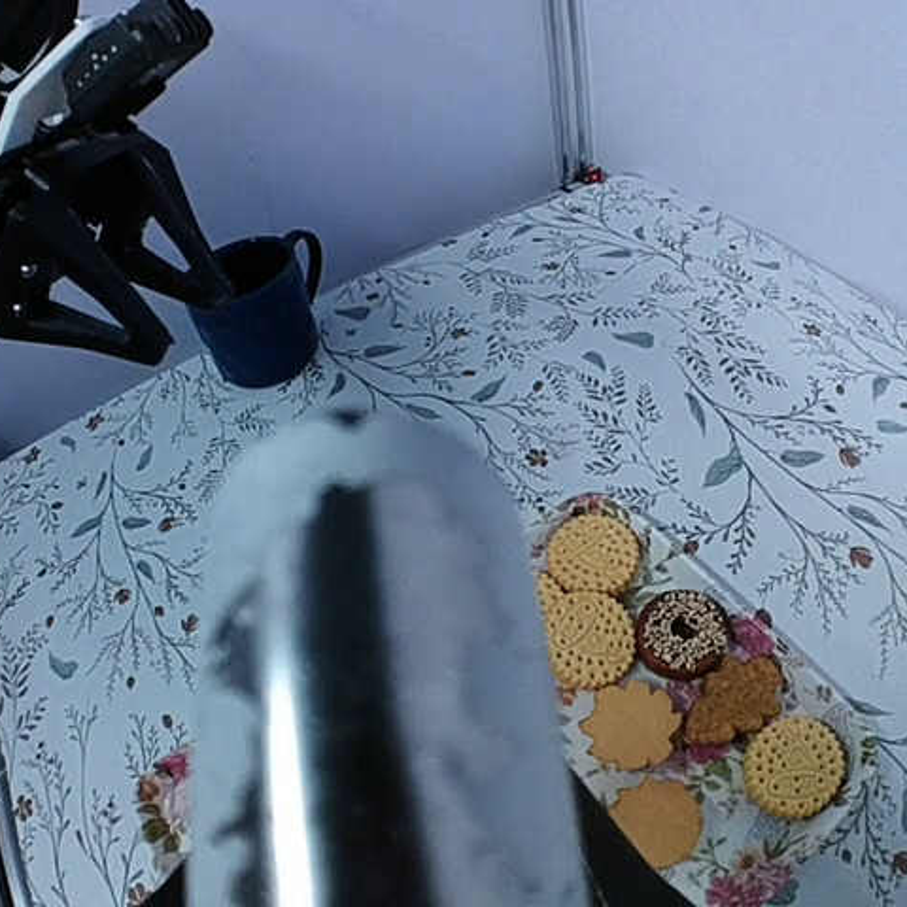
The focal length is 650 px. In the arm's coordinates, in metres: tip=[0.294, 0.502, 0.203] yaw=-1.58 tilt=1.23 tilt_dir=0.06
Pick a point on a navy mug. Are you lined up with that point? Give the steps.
Navy mug: pixel (259, 335)
Going straight down, the gripper lands at: (494, 887)
Offset right in the picture ≈ -0.124 m
Offset up in the picture ≈ 0.340 m
Picture right, in the arm's axes = (cos(yaw), sin(yaw)) = (cos(-1.58), sin(-1.58)) = (-0.009, -1.000)
Picture up, in the arm's axes = (-sin(yaw), cos(yaw)) = (1.000, -0.009)
Move = offset right * picture right + offset up * picture up = -0.124 * (-0.009, -1.000) + 0.340 * (1.000, -0.009) = (0.341, 0.121) m
Goal = tip + move = (0.294, 0.502) + (0.341, 0.121) = (0.635, 0.623) m
Length of the move = sqrt(0.341^2 + 0.121^2) = 0.362 m
Lined up (within 0.02 m)? 0.362 >= 0.02, so no
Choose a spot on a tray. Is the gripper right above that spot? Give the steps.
Tray: pixel (747, 855)
Going straight down, the gripper lands at: (494, 887)
Offset right in the picture ≈ 0.109 m
Offset up in the picture ≈ -0.005 m (as if seen from straight overhead; perspective puts the point's pixel above the landing spot)
Picture right, in the arm's axes = (cos(yaw), sin(yaw)) = (cos(-1.58), sin(-1.58)) = (-0.009, -1.000)
Picture up, in the arm's axes = (-sin(yaw), cos(yaw)) = (1.000, -0.009)
Move = offset right * picture right + offset up * picture up = 0.109 * (-0.009, -1.000) + (-0.005) * (1.000, -0.009) = (-0.006, -0.109) m
Goal = tip + move = (0.294, 0.502) + (-0.006, -0.109) = (0.288, 0.393) m
Length of the move = sqrt((-0.006)^2 + (-0.109)^2) = 0.109 m
Lined up (within 0.02 m)? 0.109 >= 0.02, so no
